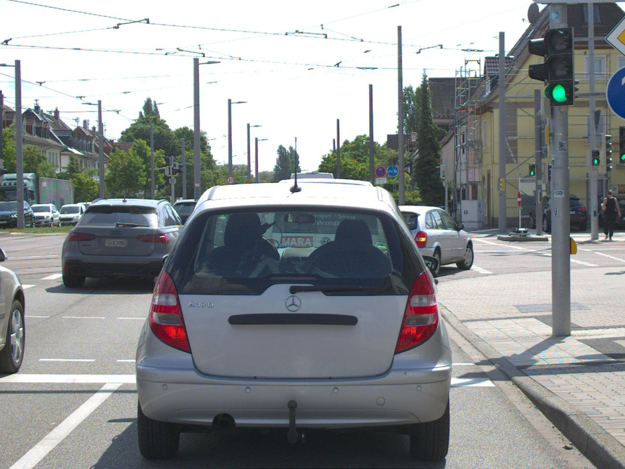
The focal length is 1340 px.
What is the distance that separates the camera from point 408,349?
271 inches

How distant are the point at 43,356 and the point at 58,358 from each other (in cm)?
33

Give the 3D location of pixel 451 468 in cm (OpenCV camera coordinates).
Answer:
(74, 123, 711)

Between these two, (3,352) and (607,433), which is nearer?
(607,433)

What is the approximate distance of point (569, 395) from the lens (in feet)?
31.8

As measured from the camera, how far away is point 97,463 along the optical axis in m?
7.61

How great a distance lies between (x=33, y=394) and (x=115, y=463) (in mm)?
2666

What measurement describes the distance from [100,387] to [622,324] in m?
6.81

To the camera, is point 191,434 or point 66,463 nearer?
point 191,434

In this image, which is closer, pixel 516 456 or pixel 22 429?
pixel 516 456

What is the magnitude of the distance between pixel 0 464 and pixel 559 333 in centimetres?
827

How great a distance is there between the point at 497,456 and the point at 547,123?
51.6 metres

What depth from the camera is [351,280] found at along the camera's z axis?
685cm

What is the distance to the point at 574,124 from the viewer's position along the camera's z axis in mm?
66149

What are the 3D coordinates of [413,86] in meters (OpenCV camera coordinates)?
(5.43, -7.91, 72.09)

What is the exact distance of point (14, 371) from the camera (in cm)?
1074

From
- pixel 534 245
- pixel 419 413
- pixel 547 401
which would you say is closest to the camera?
pixel 419 413

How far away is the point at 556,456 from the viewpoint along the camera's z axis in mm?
7783

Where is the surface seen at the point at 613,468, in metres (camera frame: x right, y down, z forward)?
(1.66, 1.28, 7.36)

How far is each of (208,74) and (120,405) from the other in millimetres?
60286

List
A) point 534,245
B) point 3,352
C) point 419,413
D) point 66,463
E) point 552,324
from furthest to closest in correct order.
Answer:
point 534,245
point 552,324
point 3,352
point 66,463
point 419,413

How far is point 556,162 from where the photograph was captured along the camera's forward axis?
58.5 metres

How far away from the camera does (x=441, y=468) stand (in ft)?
23.3
